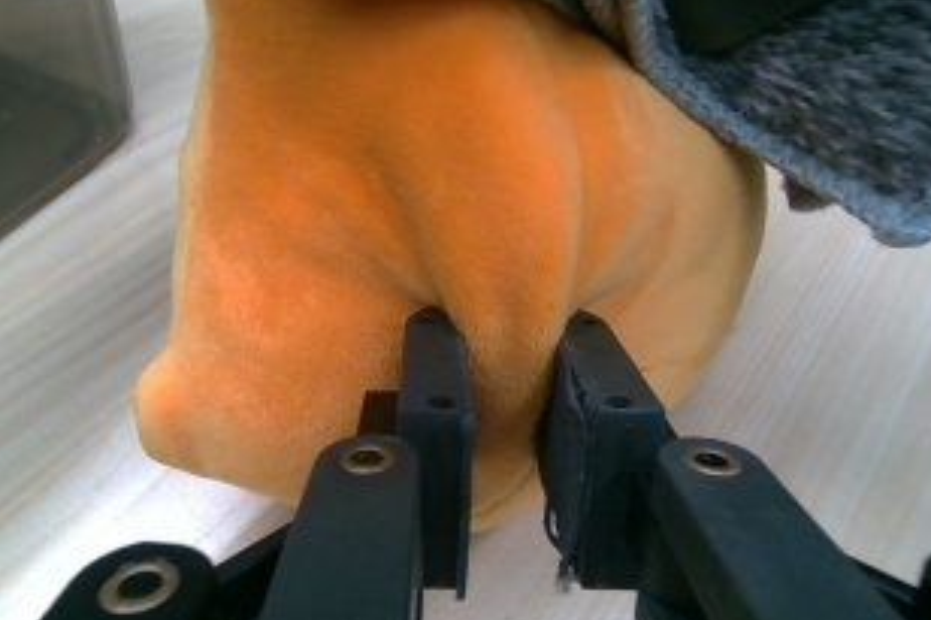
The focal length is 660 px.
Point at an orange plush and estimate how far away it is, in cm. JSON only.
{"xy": [442, 161], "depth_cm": 8.5}
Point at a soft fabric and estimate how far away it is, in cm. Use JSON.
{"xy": [905, 98], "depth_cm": 9.1}
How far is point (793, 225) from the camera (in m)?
0.249
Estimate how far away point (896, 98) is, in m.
0.091
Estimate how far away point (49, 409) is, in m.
0.178
